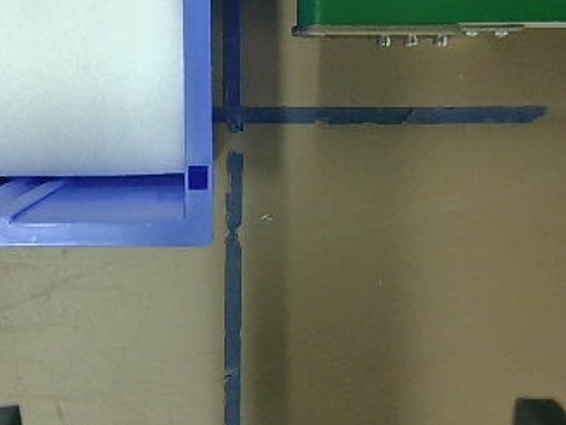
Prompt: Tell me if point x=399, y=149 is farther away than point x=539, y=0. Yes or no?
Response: Yes.

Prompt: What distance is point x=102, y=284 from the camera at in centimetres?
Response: 48 centimeters.

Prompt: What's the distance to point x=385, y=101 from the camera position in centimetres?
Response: 48 centimeters.

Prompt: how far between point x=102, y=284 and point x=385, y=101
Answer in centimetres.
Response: 20 centimeters.

